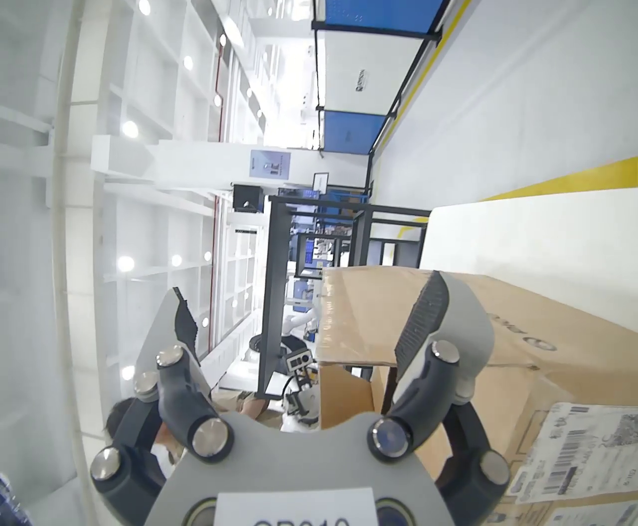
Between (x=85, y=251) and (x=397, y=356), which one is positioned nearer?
(x=397, y=356)

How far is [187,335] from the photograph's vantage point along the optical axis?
0.093 meters

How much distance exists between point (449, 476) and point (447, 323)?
0.041 m

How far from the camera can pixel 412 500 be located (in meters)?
0.046

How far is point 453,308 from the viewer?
78 millimetres

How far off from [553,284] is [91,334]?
14.155 feet

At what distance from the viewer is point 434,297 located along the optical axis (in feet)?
0.281

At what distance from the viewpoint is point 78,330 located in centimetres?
303.1

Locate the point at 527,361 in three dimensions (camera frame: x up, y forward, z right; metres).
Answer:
(-0.056, 0.127, 0.121)

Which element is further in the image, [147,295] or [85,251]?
[147,295]

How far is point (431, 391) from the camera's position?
0.064 metres

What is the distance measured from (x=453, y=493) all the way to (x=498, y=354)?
0.350 feet

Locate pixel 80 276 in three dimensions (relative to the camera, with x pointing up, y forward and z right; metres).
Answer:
(-0.206, 2.977, -2.952)

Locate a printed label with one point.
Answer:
(573, 448)

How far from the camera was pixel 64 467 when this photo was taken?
2818mm

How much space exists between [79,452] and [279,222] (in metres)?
4.492

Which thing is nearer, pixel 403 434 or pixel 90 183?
pixel 403 434

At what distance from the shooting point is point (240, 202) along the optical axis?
12.222 ft
